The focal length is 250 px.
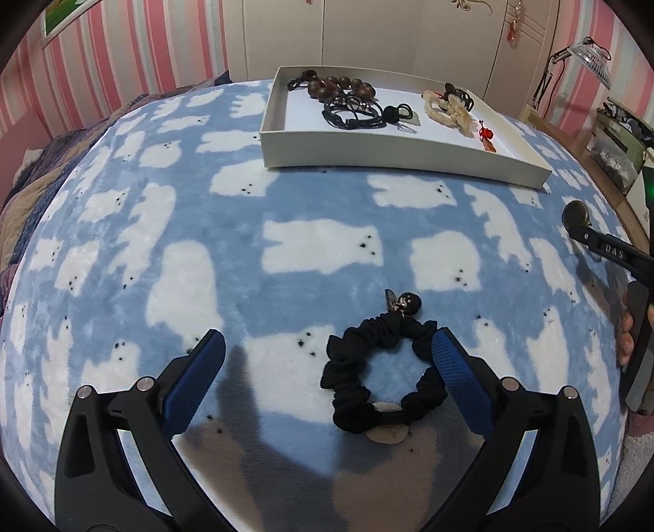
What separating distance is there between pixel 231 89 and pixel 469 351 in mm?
443

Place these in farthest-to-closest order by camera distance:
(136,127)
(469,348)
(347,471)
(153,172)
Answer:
1. (136,127)
2. (153,172)
3. (469,348)
4. (347,471)

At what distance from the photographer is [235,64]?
77.5 centimetres

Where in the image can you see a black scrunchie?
[382,378]

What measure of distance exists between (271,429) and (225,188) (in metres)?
0.17

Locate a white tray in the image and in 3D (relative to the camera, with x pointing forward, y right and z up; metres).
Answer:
(392, 157), at (0.197, 0.055, 0.088)

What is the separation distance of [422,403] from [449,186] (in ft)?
0.60

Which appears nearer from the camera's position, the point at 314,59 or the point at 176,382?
the point at 176,382

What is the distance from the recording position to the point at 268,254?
15.3cm

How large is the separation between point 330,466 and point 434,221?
17.4 centimetres

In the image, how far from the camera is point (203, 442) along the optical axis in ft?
0.29

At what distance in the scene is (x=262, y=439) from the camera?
0.314ft

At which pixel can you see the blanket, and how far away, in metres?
(204,228), 0.161 metres

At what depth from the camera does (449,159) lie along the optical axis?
197 mm

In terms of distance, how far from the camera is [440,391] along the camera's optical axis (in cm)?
10.1

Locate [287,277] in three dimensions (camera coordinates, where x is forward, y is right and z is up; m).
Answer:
(0.145, -0.023, -0.009)

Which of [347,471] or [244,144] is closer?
[347,471]

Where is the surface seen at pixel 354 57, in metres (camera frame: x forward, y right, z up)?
(0.796, 0.117, 0.851)

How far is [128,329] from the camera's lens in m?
0.12

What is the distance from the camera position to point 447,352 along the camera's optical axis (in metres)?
0.09
